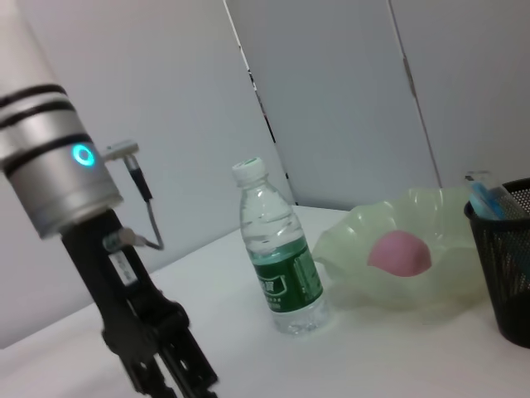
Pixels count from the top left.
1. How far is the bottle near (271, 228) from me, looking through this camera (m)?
roughly 0.477 meters
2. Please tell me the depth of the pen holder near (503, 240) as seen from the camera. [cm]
roughly 35.1 centimeters
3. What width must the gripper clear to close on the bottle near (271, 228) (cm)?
roughly 5.8 centimeters
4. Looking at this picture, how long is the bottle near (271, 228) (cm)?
roughly 17.7 centimeters
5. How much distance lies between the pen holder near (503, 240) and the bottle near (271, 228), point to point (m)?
roughly 0.204 meters
